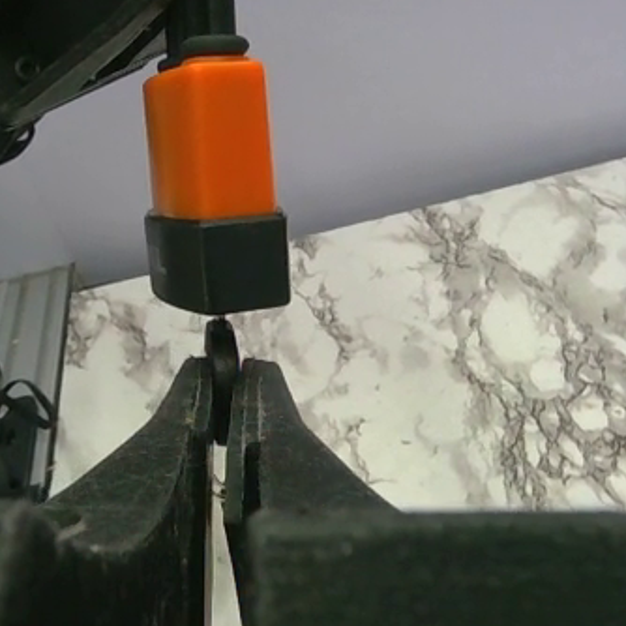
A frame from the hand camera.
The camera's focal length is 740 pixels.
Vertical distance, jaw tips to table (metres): 0.275
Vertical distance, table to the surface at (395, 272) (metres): 0.000
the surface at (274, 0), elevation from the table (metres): 0.208
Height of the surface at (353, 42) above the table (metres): 0.158
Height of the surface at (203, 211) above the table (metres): 0.312
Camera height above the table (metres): 0.374
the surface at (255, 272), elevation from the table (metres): 0.299
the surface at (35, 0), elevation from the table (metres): 0.339
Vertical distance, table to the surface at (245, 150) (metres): 0.319
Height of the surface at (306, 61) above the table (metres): 0.150
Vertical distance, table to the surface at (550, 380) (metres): 0.000
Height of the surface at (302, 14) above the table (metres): 0.191
